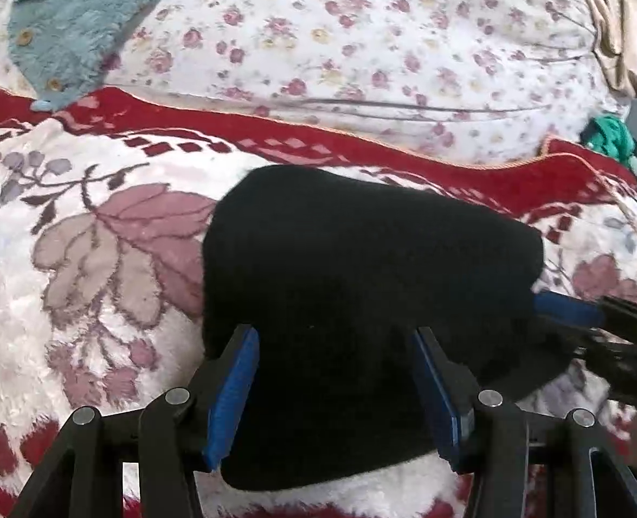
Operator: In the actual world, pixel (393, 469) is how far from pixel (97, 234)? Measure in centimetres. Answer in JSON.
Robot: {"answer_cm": 23.2}
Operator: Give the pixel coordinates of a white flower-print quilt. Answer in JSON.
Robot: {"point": [365, 8]}
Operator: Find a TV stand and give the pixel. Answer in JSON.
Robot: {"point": null}
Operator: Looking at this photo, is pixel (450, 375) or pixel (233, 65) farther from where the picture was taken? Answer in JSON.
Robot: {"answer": "pixel (233, 65)"}
